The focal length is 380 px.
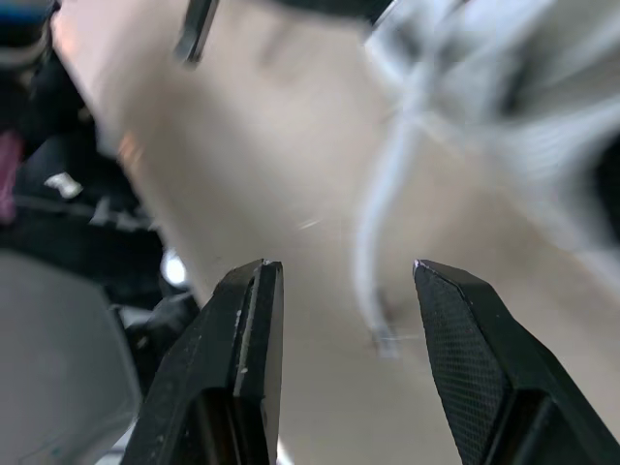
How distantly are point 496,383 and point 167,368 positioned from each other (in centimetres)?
5.4

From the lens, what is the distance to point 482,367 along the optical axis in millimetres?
65

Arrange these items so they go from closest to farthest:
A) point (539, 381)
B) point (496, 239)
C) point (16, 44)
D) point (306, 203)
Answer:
point (539, 381)
point (496, 239)
point (306, 203)
point (16, 44)

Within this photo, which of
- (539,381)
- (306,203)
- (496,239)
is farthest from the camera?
(306,203)

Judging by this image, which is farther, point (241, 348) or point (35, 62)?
point (35, 62)

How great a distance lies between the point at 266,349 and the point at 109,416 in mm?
250

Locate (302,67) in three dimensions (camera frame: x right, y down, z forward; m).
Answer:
(-0.004, -0.083, 0.189)

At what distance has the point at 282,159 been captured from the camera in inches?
7.50

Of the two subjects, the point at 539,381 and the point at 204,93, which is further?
the point at 204,93

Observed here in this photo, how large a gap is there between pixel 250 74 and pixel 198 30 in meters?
0.037

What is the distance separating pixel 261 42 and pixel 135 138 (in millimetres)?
130

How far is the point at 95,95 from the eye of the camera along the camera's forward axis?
321 millimetres

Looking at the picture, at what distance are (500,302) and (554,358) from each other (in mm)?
13

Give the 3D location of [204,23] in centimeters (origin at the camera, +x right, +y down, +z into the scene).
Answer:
(-5.1, -10.2, 18.2)

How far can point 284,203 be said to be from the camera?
18.5 cm

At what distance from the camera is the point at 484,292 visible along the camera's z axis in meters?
0.075

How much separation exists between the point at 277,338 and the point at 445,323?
0.036m

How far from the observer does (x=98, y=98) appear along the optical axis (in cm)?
31.8

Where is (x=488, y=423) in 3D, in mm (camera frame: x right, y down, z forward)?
(30, 32, 63)

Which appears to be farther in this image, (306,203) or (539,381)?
(306,203)

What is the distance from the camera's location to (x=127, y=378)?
0.926ft

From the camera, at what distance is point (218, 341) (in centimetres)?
6.4

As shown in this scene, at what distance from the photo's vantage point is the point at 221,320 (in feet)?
0.223
